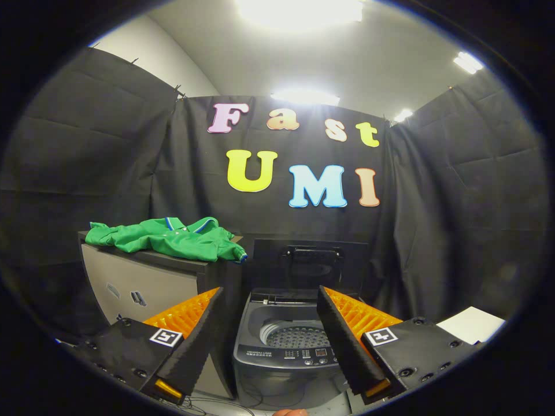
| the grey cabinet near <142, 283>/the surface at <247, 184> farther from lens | surface at <247, 184> |
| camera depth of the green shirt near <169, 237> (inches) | 13 |
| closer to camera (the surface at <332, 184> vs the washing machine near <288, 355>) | washing machine near <288, 355> |
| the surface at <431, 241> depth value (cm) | 79 |
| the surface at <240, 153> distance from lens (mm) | 1182 |
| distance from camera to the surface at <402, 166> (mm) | 1116 |
